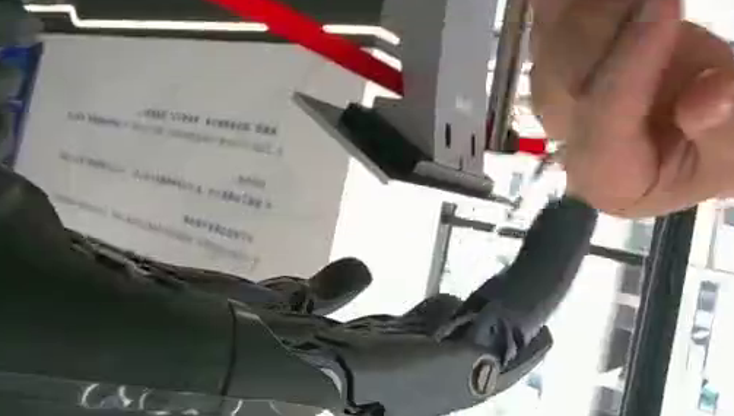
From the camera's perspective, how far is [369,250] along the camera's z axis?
310.3 cm

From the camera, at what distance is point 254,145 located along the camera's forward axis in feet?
10.643

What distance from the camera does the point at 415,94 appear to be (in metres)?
1.221

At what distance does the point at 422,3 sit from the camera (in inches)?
48.16

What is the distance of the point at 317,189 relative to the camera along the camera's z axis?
3004 millimetres

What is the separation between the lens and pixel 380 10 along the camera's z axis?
3.138m
